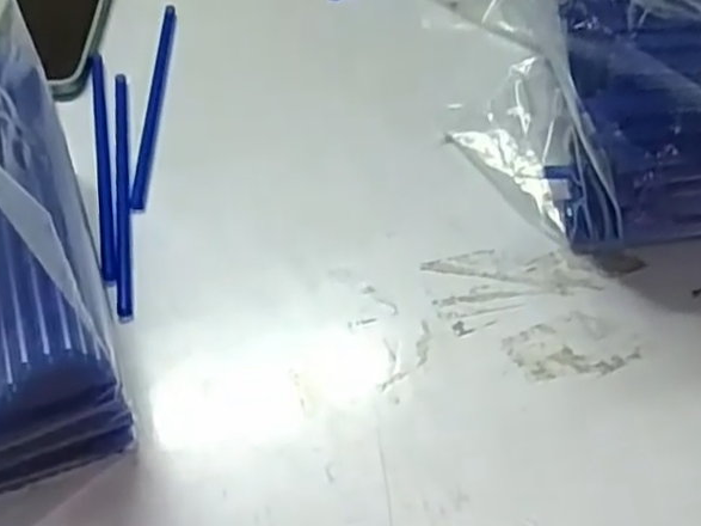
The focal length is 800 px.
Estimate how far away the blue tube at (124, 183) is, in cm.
51.9
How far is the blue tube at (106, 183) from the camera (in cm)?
53.3
